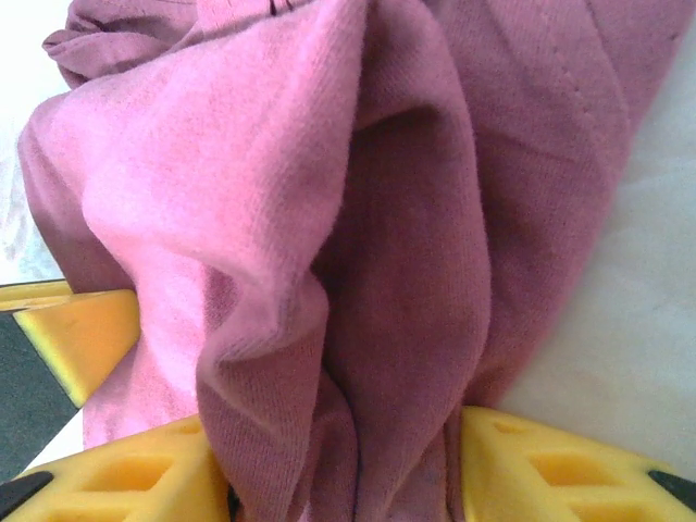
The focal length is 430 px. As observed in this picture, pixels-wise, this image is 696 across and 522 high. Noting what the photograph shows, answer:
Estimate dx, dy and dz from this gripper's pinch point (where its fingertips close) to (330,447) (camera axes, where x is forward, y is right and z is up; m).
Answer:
(-0.008, -0.004, -0.001)

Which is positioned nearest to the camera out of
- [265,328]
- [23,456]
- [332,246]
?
[265,328]

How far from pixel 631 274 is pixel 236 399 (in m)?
0.069

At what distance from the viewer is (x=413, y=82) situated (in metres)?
0.070

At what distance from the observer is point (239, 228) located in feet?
0.221

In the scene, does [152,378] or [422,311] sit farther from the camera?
[152,378]

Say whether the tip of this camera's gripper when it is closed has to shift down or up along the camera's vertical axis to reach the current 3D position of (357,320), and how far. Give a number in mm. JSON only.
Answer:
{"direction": "up", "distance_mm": 24}

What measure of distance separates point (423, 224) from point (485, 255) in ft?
0.040

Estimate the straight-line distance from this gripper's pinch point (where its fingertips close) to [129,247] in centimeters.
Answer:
7.0

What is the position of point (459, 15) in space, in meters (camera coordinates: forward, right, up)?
(0.079, 0.021, 0.047)

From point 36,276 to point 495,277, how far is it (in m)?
0.314

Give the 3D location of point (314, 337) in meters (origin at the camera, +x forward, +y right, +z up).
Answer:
(0.075, -0.006, -0.013)

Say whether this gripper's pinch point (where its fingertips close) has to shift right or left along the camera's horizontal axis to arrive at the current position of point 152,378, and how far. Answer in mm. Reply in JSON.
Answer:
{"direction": "left", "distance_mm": 59}

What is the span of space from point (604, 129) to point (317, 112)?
48 mm

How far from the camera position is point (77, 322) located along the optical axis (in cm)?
12.8

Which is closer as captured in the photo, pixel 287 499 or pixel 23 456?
pixel 287 499

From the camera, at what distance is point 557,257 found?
0.249ft

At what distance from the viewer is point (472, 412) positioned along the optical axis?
0.278 ft

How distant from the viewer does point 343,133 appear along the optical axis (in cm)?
6.6

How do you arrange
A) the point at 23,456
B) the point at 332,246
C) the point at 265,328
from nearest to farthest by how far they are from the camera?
the point at 265,328 → the point at 332,246 → the point at 23,456

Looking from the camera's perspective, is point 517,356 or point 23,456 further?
point 23,456

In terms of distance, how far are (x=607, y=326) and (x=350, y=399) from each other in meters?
0.051

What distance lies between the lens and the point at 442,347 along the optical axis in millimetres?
79

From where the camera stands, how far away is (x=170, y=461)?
0.069m

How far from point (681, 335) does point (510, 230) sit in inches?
1.25

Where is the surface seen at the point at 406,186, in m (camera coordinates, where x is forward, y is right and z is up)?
(0.078, 0.011, 0.014)

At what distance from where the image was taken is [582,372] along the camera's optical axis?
78mm
